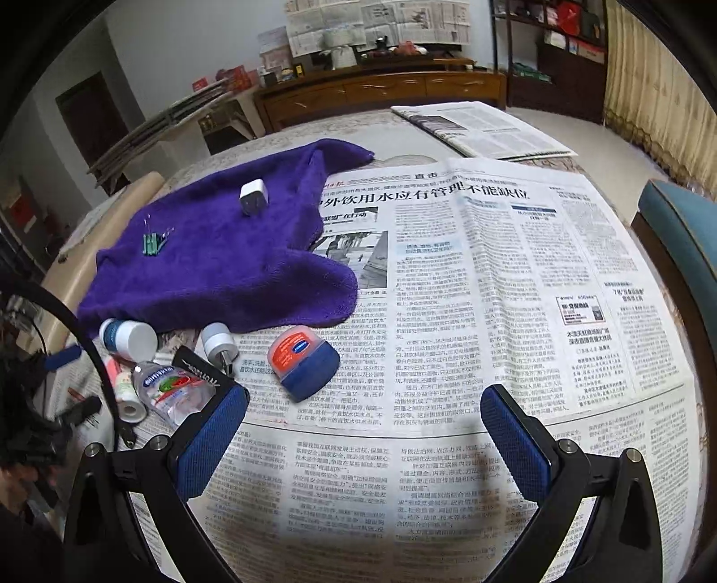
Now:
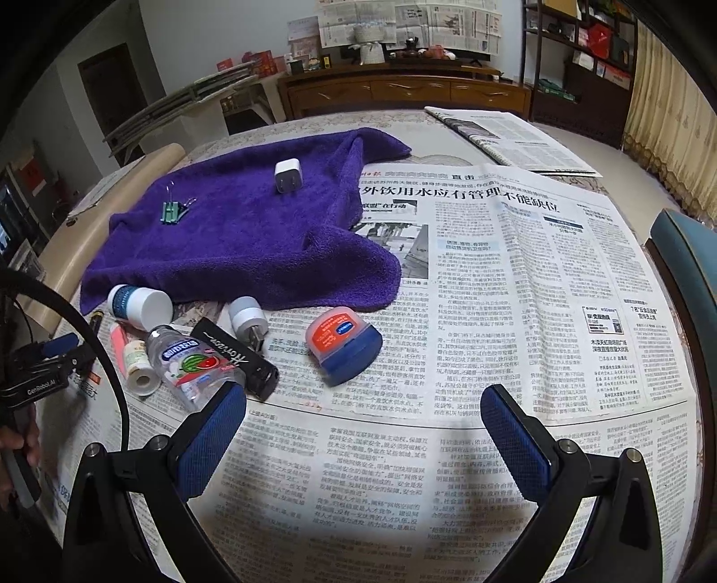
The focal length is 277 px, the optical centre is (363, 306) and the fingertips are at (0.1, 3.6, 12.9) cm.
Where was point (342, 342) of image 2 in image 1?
[297, 361]
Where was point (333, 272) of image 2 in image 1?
[291, 292]
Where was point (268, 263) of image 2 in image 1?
[234, 289]
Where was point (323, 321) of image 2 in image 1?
[281, 342]
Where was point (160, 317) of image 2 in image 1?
[146, 348]
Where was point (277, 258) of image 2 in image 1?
[241, 284]
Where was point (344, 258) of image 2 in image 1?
[300, 277]
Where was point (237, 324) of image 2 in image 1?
[208, 350]
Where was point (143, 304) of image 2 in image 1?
[129, 337]
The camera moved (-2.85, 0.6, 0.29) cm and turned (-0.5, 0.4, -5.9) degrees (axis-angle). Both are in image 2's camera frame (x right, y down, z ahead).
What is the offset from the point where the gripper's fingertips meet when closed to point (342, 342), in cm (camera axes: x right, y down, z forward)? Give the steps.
Same point in image 1: (297, 361)
Lens distortion: small
Corrected for the turn = (297, 361) rotated by (0.5, -0.4, 5.9) degrees = (290, 351)
Disparity in x = 290 − 342 = -52 px
Pixels from centre = 290 − 363 = -73 px
Depth = (focal length × move right − pixels from centre × move ahead) ÷ disparity = (277 × (-2.85) − (-73) × 0.29) ÷ (-52) = (-789.45 − (-21.17)) ÷ (-52) = -768.28 ÷ (-52) = 14.8 cm
Right of the camera = (x − centre x) × depth ÷ focal length = (342 − 363) × 14.8 ÷ 277 = -1.1 cm
Down from the camera = (y − centre y) × depth ÷ focal length = (342 − 306) × 14.8 ÷ 277 = 1.9 cm
Offset = (right, down, depth) − fingertips = (-1.1, 1.9, 14.8) − (0.1, 3.6, 12.9) = (-1.2, -1.7, 1.9) cm
Between the fingers? no
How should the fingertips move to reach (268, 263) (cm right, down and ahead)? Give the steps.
Same point in image 1: (234, 289)
Lens distortion: too large to triangulate
Depth by eye ≈ 16.0 cm
Right of the camera ≈ -5.8 cm
Down from the camera ≈ -2.6 cm
Offset = (right, down, depth) − fingertips = (-5.8, -2.6, 16.0) − (0.1, 3.6, 12.9) = (-5.9, -6.2, 3.1) cm
Between the fingers? no
